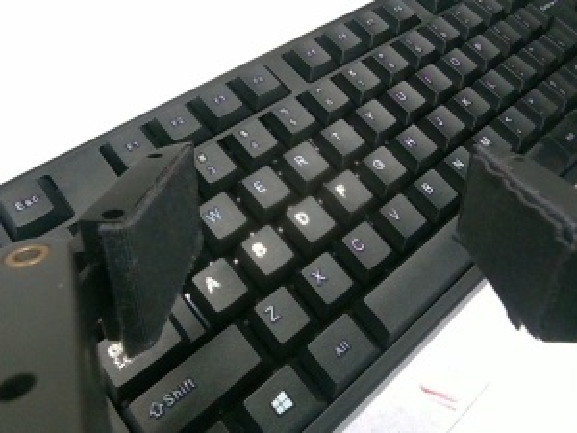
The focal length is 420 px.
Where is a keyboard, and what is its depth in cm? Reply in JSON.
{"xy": [337, 129], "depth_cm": 16.3}
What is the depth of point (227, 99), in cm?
16.3
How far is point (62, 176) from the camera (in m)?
0.142
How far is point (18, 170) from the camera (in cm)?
15.8
